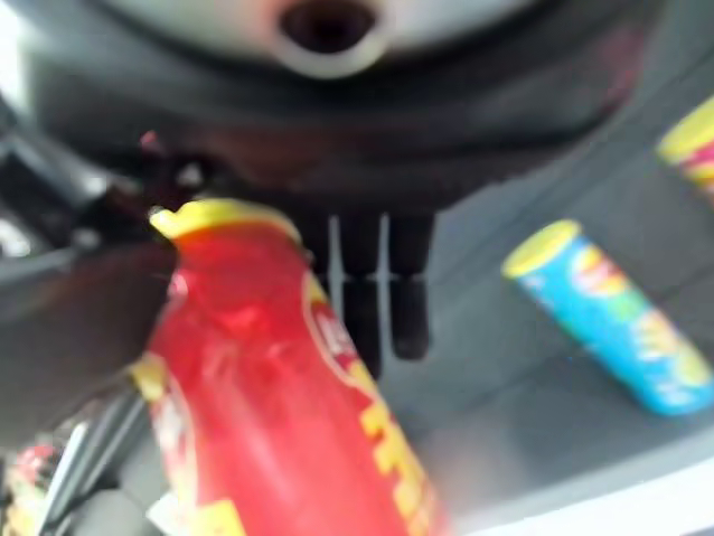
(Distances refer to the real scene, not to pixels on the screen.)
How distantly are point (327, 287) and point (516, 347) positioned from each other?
461 mm

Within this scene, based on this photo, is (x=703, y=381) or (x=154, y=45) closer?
(x=154, y=45)

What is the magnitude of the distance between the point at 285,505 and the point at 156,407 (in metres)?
0.038

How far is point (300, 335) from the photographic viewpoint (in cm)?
8.2

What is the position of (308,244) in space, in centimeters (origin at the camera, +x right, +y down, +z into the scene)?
(-1.8, -0.8, 12.3)

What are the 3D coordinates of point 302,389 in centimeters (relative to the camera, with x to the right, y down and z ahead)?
(-1.2, 2.8, 7.6)

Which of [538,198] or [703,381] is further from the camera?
[538,198]

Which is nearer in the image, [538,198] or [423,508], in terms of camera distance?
[423,508]

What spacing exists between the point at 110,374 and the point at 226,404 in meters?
0.026

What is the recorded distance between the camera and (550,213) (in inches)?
17.22

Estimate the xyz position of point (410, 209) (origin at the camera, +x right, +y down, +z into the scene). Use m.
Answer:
(0.012, -0.013, 0.078)

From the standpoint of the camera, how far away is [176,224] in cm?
8.9

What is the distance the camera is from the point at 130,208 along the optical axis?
70mm

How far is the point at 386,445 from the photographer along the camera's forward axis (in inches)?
3.13

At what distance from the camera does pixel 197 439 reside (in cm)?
7.2

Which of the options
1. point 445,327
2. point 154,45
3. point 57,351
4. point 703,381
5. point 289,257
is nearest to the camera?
point 154,45

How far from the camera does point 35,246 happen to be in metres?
0.063

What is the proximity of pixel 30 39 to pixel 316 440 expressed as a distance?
77mm

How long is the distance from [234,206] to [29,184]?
0.041 m

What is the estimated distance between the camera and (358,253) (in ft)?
0.427

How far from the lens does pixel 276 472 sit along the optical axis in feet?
0.222

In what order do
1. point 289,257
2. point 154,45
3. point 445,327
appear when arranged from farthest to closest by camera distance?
point 445,327, point 289,257, point 154,45

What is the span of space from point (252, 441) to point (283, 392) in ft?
0.037
